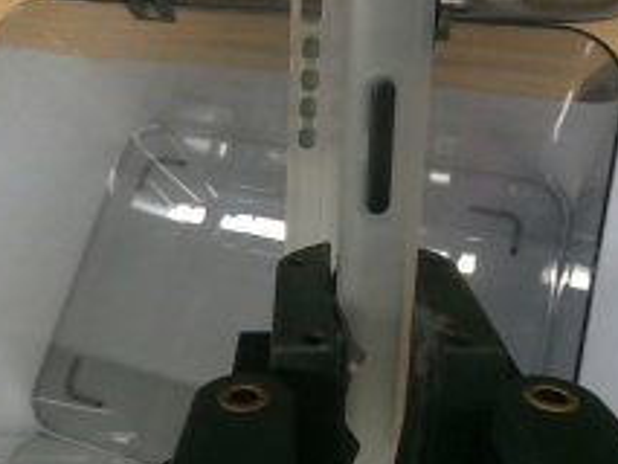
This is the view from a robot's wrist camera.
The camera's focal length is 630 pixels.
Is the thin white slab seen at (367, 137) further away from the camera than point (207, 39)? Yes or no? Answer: no
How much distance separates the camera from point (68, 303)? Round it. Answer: 31 cm
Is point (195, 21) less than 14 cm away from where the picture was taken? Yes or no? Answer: no
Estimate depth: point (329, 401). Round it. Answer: 8 cm
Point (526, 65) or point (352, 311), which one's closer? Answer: point (352, 311)
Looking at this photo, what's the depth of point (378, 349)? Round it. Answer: 8 cm
